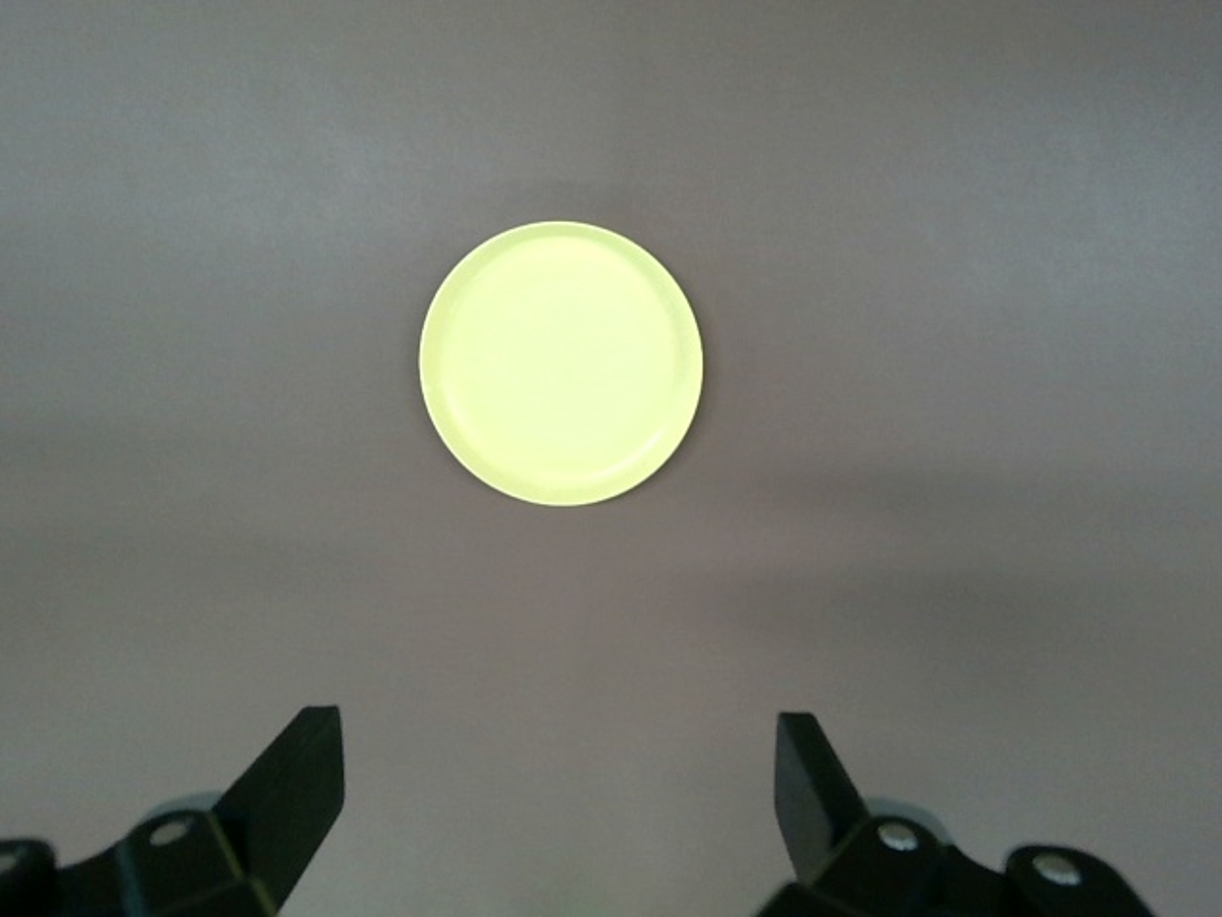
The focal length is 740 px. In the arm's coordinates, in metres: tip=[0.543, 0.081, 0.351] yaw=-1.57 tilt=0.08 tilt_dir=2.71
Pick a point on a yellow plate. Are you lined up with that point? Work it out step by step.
Yellow plate: pixel (562, 363)
Where the gripper would land: (611, 453)
Gap right in the image ≈ -0.033 m
Gap up in the image ≈ 0.061 m
Image right, in the arm's axes = (cos(yaw), sin(yaw)) = (cos(-1.57), sin(-1.57)) = (0.001, -1.000)
Image up, in the arm's axes = (-sin(yaw), cos(yaw)) = (1.000, 0.001)
Move = gap right × image right + gap up × image up = -0.033 × (0.001, -1.000) + 0.061 × (1.000, 0.001) = (0.061, 0.033) m
Target = tip + move = (0.543, 0.081) + (0.061, 0.033) = (0.604, 0.114) m
Distance to move = √(0.061² + 0.033²) = 0.069 m
Lined up (within 0.02 m)? 0.069 ≥ 0.02, so no
